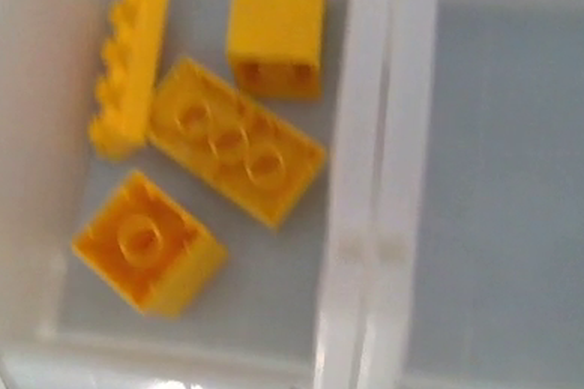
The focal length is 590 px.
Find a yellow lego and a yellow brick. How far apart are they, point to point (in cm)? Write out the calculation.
Yellow lego: pixel (275, 24), depth ≈ 19.7 cm
Yellow brick: pixel (141, 242), depth ≈ 18.3 cm
Offset across the image ≈ 8.5 cm
Depth offset = 19.7 - 18.3 = 1.4 cm
Distance = √(offset across the image² + depth offset²) = √(8.5² + 1.4²) = 8.6 cm
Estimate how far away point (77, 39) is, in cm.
21.3
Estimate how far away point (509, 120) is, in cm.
21.6
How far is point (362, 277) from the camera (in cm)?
13.4
